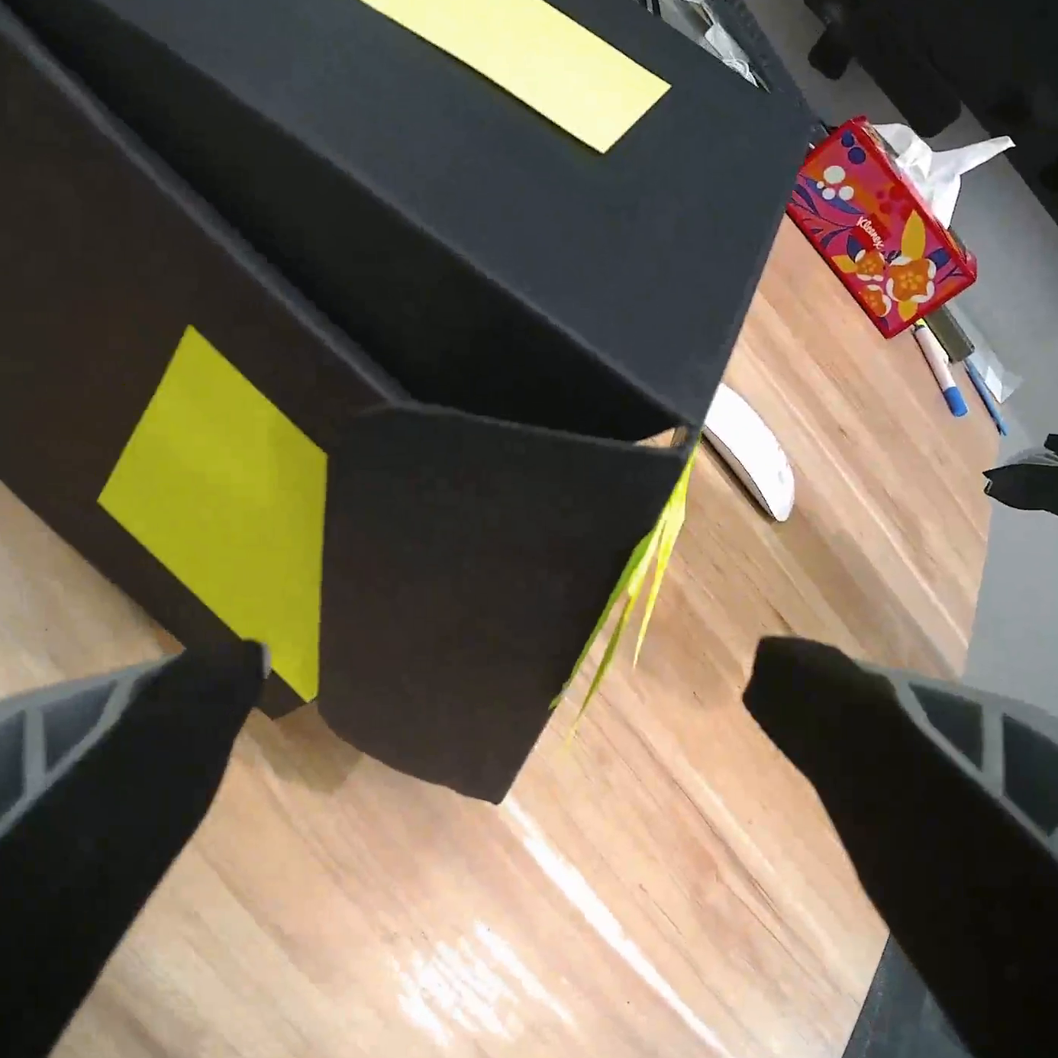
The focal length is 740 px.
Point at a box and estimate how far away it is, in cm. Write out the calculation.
Pixel: (866, 219)
Endpoints: (829, 264), (919, 195)
Span in pixels = √((919 - 829)² + (264 - 195)²) = 113 px
Actual span ≈ 11.9 cm
Distance = focal length · actual span / span in pixels = 740 · 11.9 / 113 = 77.9 cm
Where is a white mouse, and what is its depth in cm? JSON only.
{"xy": [737, 430], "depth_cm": 49.4}
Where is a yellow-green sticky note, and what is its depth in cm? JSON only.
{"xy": [459, 4], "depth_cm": 18.0}
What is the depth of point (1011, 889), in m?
0.061
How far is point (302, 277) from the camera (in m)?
0.129
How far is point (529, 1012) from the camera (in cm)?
24.1
